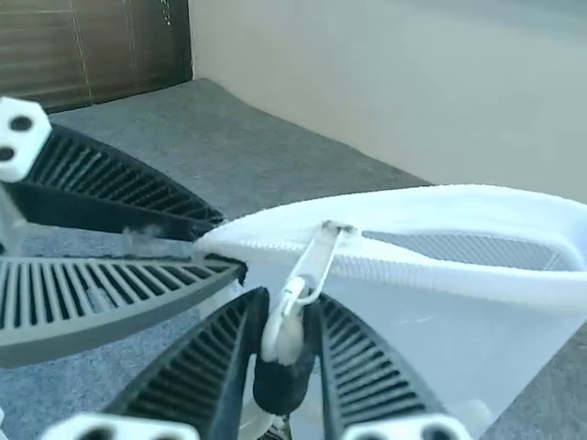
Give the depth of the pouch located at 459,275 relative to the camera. I'd say 13.2 centimeters.
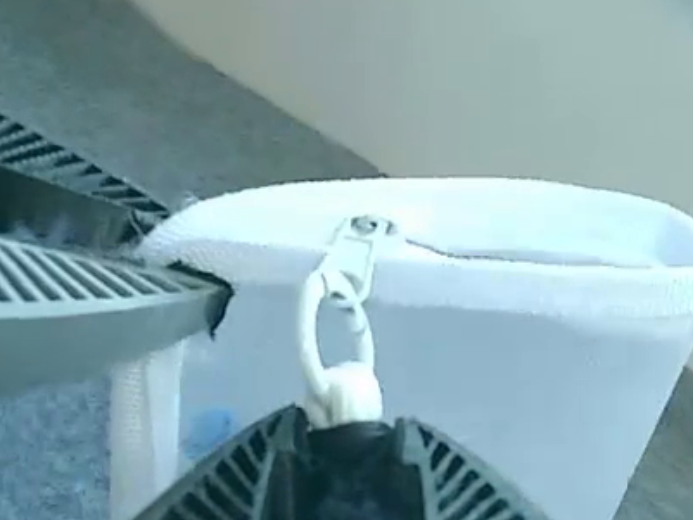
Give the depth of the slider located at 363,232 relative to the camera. I'd say 15.9 centimeters.
